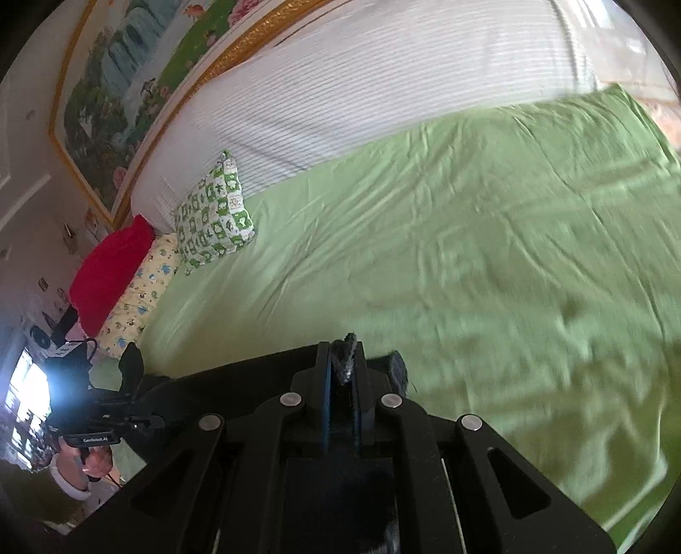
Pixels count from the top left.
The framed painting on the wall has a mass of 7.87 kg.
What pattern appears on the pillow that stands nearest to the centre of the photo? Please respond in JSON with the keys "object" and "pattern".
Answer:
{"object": "pillow", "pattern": "checkered"}
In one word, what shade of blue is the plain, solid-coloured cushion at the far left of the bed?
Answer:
Red
I'd like the distance from the camera to the point at (534, 190). (Unit: inches) Leave out the unit.
Answer:
8
Out of the point at (340, 114) and the yellow patterned pillow @ (141, 290), which one is the farther away?
Answer:
yellow patterned pillow @ (141, 290)
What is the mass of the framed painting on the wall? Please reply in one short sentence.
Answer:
The framed painting has a mass of 7.87 kg.
How far is the point at (497, 302) from me, looking through this camera? (Unit: inches) Leave out the unit.
Answer:
6
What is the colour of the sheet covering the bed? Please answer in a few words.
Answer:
Light green
